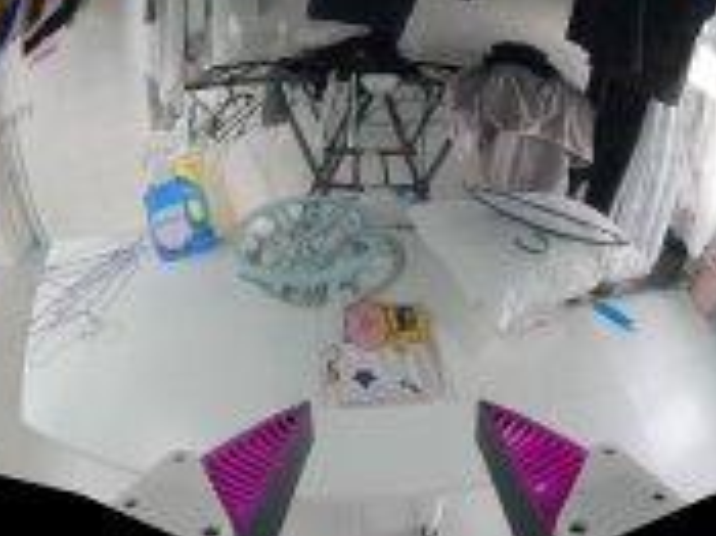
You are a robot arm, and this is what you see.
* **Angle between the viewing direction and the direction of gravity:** 53 deg
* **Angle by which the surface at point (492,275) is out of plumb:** 53 deg
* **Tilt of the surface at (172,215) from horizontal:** 89 deg
